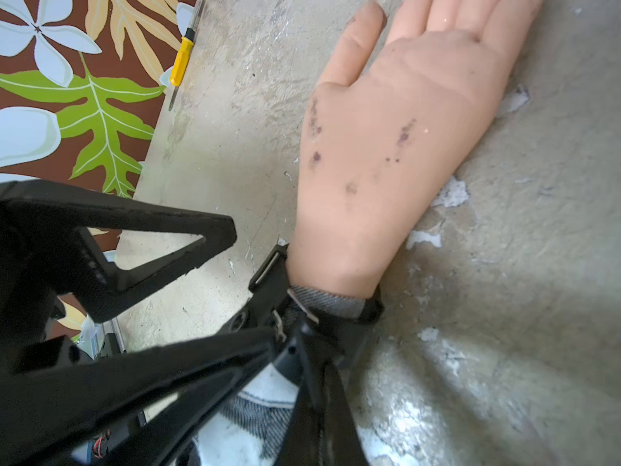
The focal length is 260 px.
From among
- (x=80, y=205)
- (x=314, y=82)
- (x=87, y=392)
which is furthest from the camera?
(x=314, y=82)

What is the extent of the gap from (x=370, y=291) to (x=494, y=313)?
0.155ft

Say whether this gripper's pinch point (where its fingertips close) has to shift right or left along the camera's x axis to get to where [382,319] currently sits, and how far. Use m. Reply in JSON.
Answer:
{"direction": "right", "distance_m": 0.033}

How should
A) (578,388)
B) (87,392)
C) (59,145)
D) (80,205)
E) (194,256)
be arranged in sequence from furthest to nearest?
(59,145), (194,256), (80,205), (578,388), (87,392)

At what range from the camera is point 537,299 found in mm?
91

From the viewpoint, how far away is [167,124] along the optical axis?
46.5 cm

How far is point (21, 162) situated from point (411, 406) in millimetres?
653

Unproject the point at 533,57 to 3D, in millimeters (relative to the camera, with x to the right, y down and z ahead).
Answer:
(93, -68, 106)

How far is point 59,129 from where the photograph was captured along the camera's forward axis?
18.55 inches

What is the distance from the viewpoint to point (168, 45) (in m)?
0.544

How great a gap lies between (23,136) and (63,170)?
6.7cm

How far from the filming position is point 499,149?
10.9cm

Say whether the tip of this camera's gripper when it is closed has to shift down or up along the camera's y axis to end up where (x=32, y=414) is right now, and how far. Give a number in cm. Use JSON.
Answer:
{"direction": "up", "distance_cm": 1.8}

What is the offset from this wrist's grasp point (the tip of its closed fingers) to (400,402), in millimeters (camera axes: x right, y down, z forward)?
(37, 20, 20)

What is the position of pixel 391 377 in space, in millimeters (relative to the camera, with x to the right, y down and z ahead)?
(37, 62, 120)

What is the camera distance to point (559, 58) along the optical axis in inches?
3.95

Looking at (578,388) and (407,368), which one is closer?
(578,388)

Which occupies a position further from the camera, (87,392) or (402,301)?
(402,301)

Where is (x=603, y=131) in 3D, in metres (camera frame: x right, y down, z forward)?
(0.102, -0.033, 0.088)

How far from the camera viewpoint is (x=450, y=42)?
100 millimetres

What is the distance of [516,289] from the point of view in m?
0.096

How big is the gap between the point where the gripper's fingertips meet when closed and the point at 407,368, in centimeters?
4.6

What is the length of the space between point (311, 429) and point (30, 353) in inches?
4.20

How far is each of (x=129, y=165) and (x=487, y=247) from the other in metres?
0.646

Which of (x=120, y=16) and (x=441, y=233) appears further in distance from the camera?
(x=120, y=16)

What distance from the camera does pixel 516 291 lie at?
0.096 m

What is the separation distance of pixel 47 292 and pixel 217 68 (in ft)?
1.087
